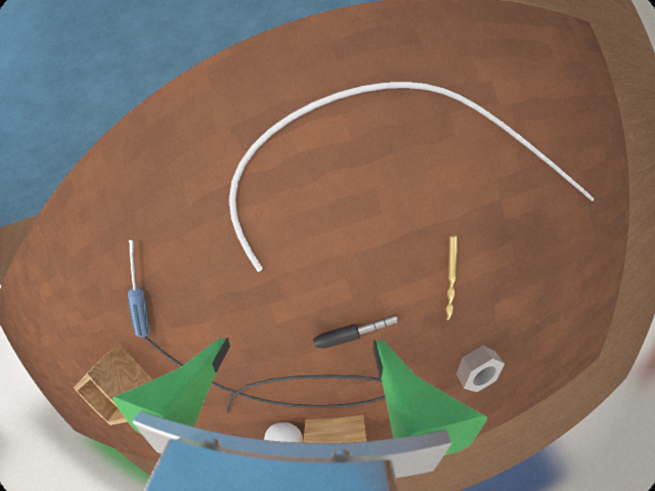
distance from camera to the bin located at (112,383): 6.3 inches.
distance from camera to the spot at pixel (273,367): 7.6 inches.
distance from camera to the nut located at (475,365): 6.9 inches.
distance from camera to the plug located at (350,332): 6.7 inches.
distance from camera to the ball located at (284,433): 7.6 inches.
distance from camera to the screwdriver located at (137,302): 6.5 inches.
